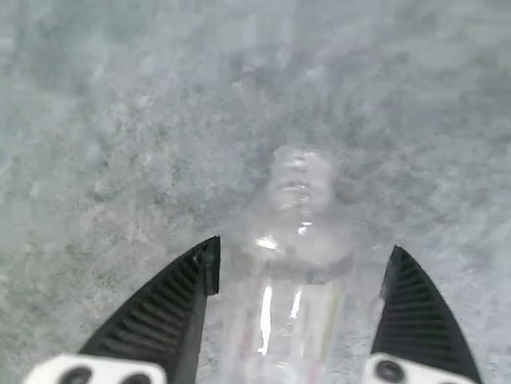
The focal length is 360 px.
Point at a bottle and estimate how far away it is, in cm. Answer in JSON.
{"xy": [288, 274], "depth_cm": 14.4}
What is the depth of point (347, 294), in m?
0.153
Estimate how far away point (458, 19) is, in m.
0.112
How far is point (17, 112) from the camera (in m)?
0.118
